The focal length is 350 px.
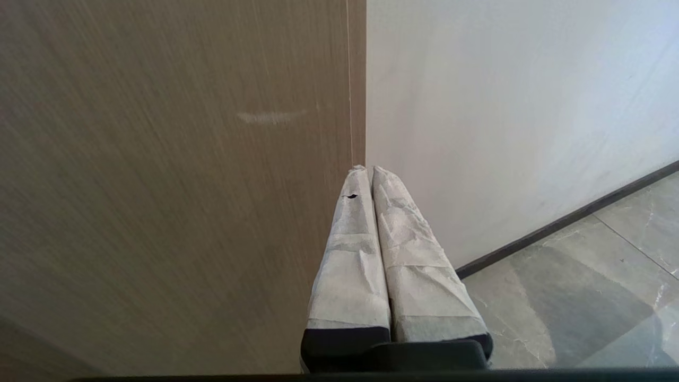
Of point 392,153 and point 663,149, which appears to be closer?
point 392,153

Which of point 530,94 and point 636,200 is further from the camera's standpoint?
point 636,200

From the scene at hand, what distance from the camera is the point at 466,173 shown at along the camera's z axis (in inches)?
22.64

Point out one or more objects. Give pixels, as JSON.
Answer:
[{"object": "brown door panel", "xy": [158, 186]}]

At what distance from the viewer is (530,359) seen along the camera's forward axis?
0.727 m

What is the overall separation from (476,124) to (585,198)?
0.629m

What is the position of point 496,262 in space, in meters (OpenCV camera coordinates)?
(0.402, 0.172, 0.893)

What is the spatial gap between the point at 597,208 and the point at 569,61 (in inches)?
26.90

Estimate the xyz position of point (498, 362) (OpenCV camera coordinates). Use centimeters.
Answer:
(33.7, 35.4, 73.3)

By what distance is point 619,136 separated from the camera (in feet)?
2.450

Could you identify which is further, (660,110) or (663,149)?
(663,149)

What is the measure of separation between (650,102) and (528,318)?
51.9cm

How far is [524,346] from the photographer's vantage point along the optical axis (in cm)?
74.7

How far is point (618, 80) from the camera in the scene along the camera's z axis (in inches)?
23.26

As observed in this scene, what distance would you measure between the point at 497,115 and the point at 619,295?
637 millimetres

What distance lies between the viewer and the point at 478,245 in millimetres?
810

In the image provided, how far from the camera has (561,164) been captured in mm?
714

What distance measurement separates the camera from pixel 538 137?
0.602 metres
